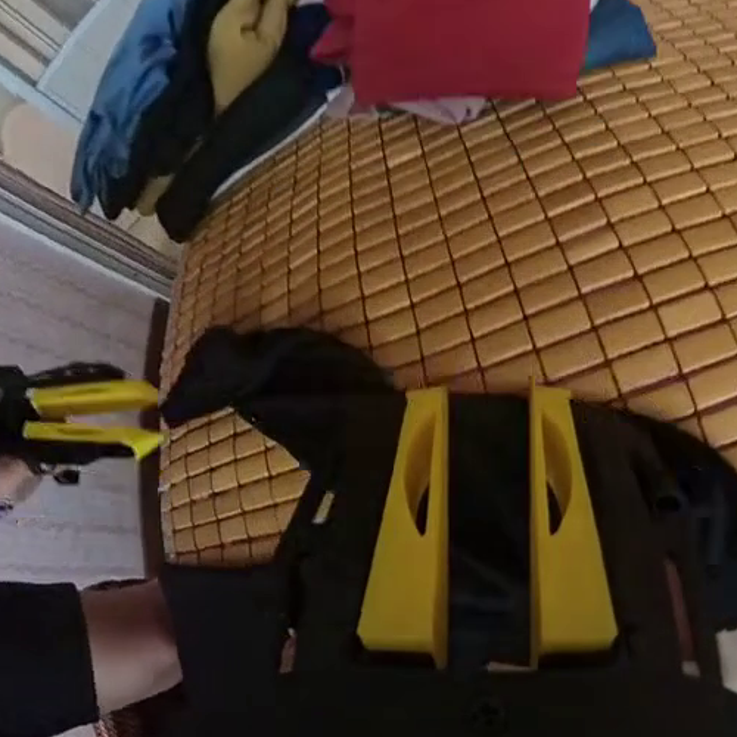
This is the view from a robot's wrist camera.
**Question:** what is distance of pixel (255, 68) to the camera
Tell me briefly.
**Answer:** The range from the camera to pixel (255, 68) is 37.0 centimeters.

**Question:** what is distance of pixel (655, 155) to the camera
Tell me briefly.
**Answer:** The range from the camera to pixel (655, 155) is 21.5 centimeters.

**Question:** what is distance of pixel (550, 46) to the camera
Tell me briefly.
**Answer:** The range from the camera to pixel (550, 46) is 23.1 centimeters.

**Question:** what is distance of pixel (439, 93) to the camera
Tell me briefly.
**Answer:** The range from the camera to pixel (439, 93) is 27.6 centimeters.

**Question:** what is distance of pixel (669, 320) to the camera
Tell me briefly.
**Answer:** The range from the camera to pixel (669, 320) is 18.3 centimeters.

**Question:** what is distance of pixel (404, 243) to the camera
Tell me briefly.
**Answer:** The range from the camera to pixel (404, 243) is 30.8 centimeters.

